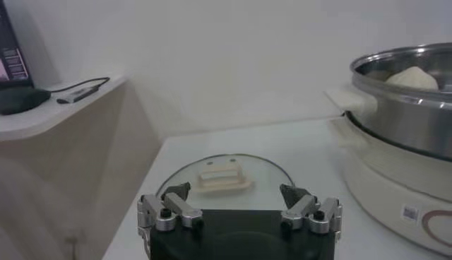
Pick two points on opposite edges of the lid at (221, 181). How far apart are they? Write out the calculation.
Physical span ≈ 27.4 cm
Edge pixels: (164, 181), (292, 181)
Apparent span = 292 - 164 = 128 px
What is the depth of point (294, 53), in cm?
60.9
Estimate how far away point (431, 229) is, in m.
0.282
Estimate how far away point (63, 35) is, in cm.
61.7
